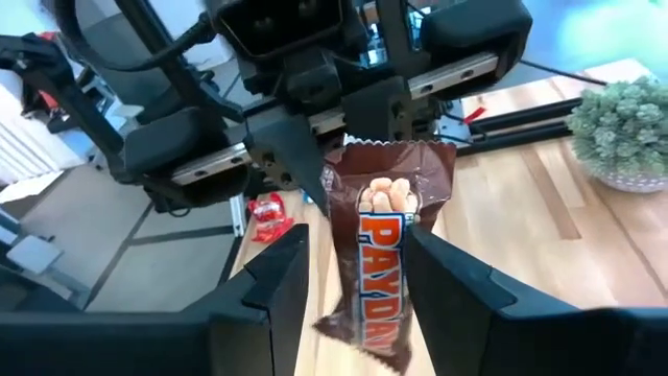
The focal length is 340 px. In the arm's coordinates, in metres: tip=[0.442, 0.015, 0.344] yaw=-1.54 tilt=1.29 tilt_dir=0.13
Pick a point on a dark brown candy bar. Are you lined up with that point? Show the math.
Dark brown candy bar: pixel (386, 179)
Where the gripper would land if lowered straight down: (370, 254)
Error right in the image ≈ 0.011 m
Error up in the image ≈ 0.016 m
Image right, in the arm's axes = (cos(yaw), sin(yaw)) = (cos(-1.54), sin(-1.54)) = (0.031, -1.000)
Image up, in the arm's axes = (-sin(yaw), cos(yaw)) = (1.000, 0.031)
Move = error right × image right + error up × image up = 0.011 × (0.031, -1.000) + 0.016 × (1.000, 0.031) = (0.016, -0.011) m
Goal = tip + move = (0.442, 0.015) + (0.016, -0.011) = (0.458, 0.004) m
Length of the move = √(0.016² + (-0.011)²) = 0.019 m
Lined up (within 0.02 m)? 0.019 < 0.02, so yes
